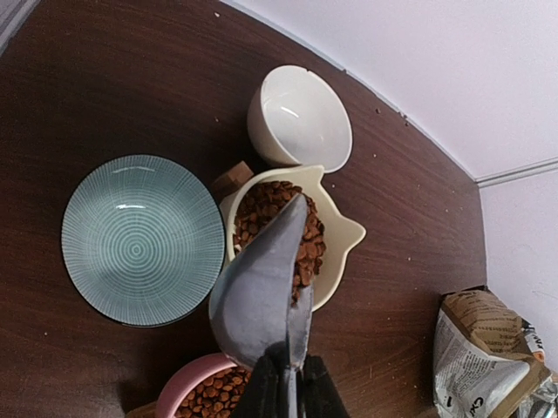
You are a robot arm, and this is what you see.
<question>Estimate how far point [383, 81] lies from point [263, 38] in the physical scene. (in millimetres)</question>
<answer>255 mm.</answer>
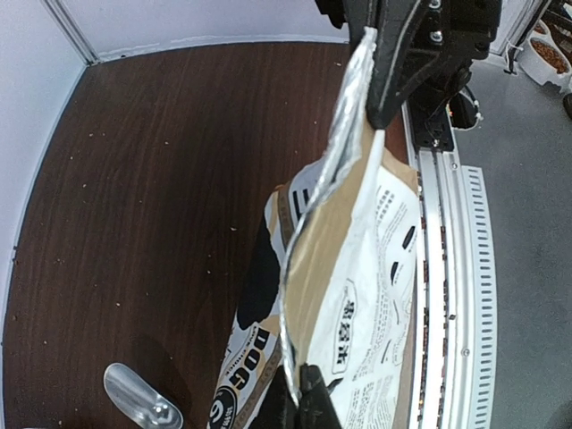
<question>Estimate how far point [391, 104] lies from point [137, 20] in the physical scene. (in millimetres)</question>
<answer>695 mm.</answer>
